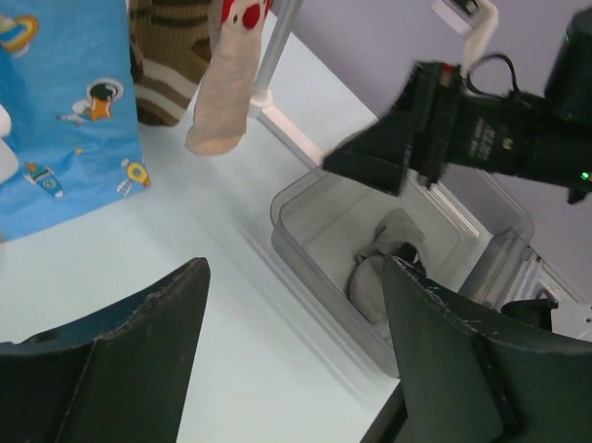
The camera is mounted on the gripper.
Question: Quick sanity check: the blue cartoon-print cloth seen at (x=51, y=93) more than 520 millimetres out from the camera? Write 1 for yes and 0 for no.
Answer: 0

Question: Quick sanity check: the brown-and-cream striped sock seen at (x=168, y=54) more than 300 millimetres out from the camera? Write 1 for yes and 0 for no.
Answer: 1

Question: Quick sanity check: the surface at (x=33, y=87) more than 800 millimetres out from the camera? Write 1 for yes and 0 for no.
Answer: 0

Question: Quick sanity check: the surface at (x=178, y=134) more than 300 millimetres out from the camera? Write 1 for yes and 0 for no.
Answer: 1

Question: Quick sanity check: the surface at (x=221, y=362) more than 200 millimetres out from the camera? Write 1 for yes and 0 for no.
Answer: 1

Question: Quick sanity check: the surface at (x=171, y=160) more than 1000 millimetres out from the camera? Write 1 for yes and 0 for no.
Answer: 0

